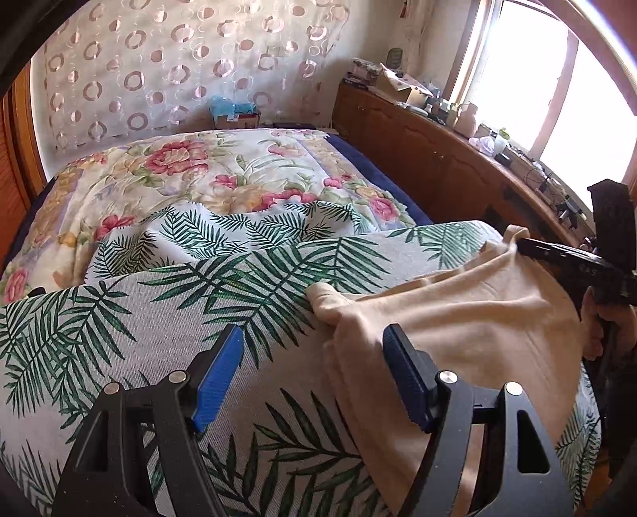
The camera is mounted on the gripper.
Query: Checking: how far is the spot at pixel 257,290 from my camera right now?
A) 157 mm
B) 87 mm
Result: A)
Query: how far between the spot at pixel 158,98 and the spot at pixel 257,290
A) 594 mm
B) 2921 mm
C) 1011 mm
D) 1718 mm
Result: D)
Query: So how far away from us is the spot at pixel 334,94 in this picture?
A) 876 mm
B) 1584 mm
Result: B)
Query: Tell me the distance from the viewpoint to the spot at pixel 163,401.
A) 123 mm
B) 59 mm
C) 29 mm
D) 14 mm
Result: B)
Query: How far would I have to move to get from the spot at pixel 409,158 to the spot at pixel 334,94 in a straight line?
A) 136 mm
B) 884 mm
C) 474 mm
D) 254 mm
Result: B)
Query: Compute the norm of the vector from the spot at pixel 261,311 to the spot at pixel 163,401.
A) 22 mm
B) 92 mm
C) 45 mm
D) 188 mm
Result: B)
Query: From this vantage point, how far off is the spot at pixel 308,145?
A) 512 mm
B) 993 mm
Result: B)
